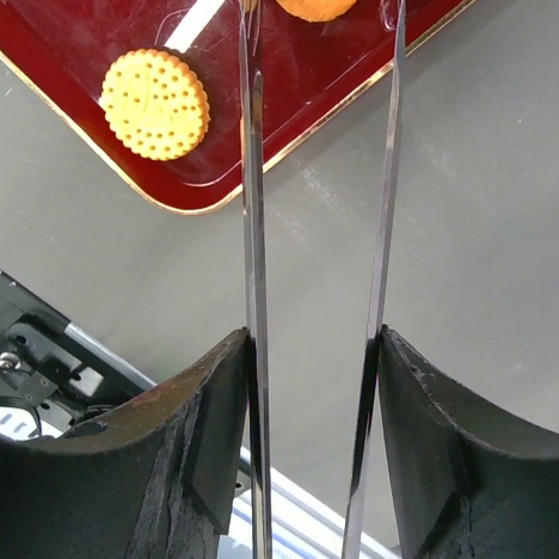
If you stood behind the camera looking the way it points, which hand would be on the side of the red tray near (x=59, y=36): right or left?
left
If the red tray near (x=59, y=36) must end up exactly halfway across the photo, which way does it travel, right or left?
right
